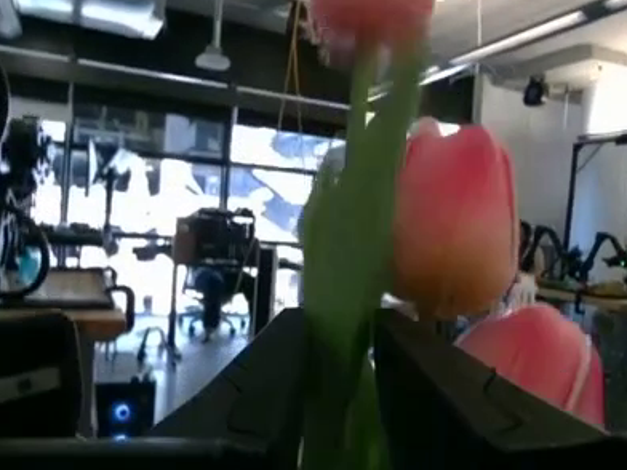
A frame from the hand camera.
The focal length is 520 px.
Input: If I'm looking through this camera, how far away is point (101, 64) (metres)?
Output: Point (101, 64) sits about 4.316 metres away.
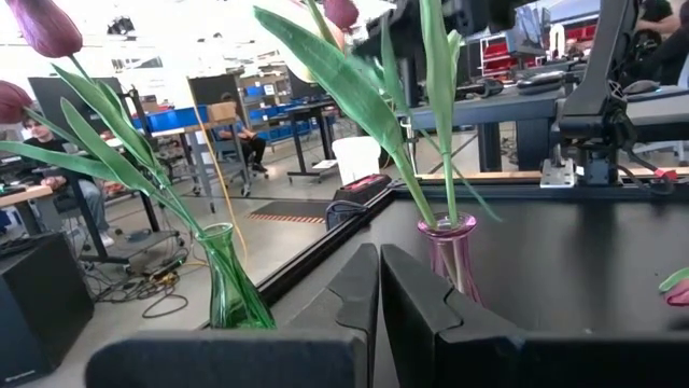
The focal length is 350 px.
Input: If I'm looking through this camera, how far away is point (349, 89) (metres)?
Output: Point (349, 89) sits about 0.173 metres away.
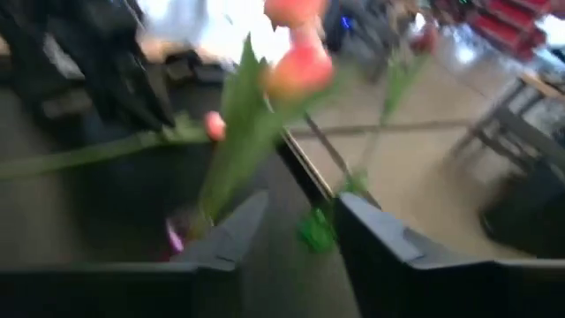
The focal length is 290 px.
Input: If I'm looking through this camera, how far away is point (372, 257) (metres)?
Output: Point (372, 257) sits about 0.073 metres away.
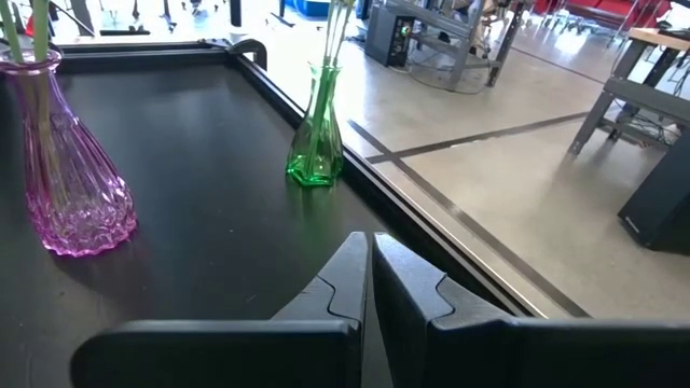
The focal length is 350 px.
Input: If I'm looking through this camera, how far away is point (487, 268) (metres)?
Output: Point (487, 268) sits about 0.293 metres away.
